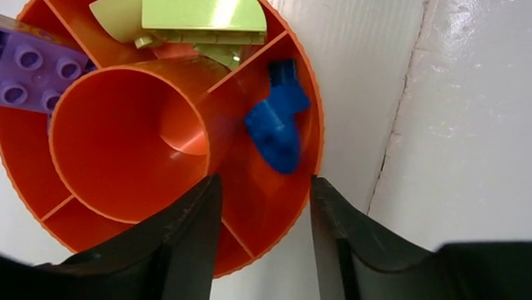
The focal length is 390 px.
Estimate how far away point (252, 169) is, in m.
0.201
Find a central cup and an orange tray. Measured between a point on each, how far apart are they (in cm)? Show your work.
Central cup: at (140, 131), depth ≈ 20.3 cm
Orange tray: at (263, 200), depth ≈ 19.9 cm
Offset in the image plane ≈ 7.4 cm
Depth offset = 20.3 − 19.9 = 0.4 cm
Distance = √(offset in the image plane² + depth offset²) = √(7.4² + 0.4²) = 7.4 cm
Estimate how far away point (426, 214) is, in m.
0.262
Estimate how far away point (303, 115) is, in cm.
19.2
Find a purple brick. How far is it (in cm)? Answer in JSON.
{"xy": [17, 65], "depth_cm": 14.4}
